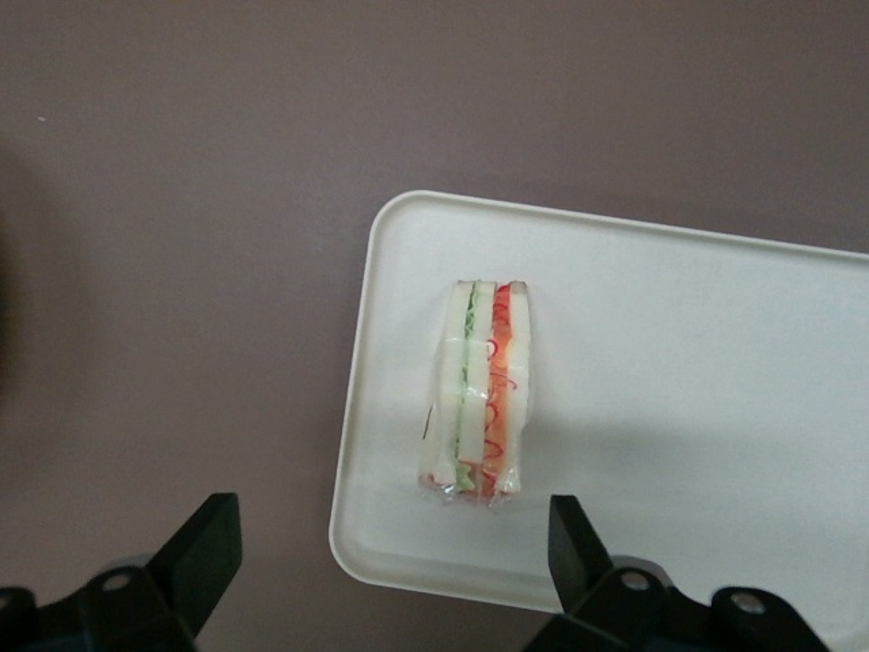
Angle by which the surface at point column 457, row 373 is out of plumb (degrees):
50
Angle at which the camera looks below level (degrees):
87
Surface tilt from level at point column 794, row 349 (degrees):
0
